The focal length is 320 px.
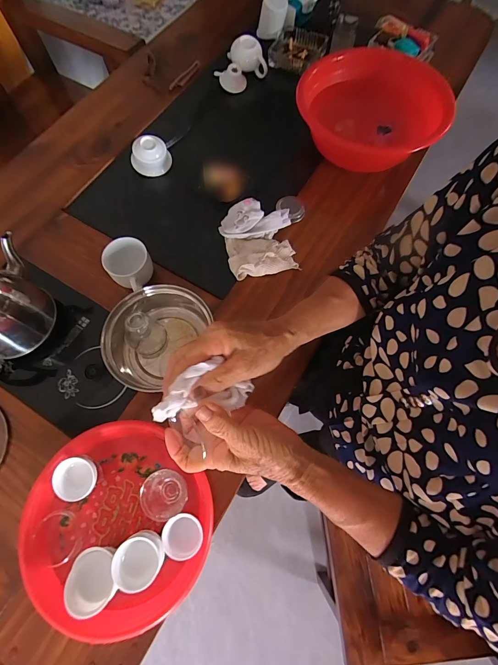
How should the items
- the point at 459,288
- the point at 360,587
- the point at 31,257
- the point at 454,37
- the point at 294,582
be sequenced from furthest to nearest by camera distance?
1. the point at 294,582
2. the point at 454,37
3. the point at 360,587
4. the point at 31,257
5. the point at 459,288

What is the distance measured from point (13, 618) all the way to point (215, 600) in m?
0.792

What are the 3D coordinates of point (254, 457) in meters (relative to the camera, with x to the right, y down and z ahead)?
(0.005, 0.112, 0.284)

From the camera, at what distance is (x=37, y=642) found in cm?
41.1

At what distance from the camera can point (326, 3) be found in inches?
31.08

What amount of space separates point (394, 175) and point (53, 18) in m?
1.106

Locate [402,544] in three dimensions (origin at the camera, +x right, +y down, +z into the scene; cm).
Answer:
(13.4, 18.5, 27.6)

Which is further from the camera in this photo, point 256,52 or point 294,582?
point 294,582

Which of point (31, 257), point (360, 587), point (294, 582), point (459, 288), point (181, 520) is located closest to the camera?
point (459, 288)

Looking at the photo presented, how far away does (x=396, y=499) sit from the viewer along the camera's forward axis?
306mm

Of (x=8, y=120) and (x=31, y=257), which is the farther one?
(x=8, y=120)

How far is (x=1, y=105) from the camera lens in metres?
1.079

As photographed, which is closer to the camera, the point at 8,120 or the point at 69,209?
the point at 69,209

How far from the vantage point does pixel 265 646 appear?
3.204 feet

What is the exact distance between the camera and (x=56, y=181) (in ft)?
2.198

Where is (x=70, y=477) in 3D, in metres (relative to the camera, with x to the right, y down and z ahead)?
(-0.245, 0.199, 0.435)

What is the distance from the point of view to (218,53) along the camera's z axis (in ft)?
2.699

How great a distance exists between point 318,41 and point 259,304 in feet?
2.462

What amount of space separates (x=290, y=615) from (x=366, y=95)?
144.6 cm

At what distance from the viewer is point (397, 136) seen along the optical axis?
2.131ft

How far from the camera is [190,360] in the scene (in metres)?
0.282

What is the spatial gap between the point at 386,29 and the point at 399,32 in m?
0.029

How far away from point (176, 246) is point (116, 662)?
630 millimetres
